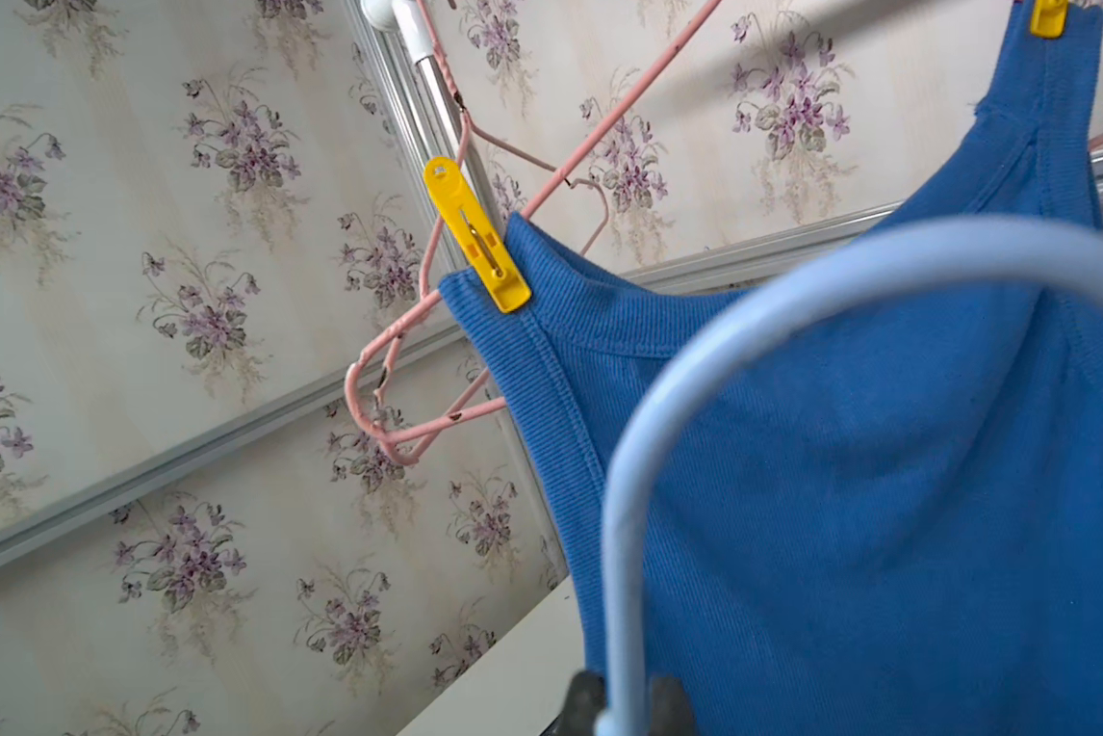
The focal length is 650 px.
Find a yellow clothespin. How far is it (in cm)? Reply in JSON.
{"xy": [462, 215], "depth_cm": 23.1}
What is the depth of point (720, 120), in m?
0.65
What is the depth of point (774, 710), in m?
0.27
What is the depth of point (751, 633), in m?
0.27
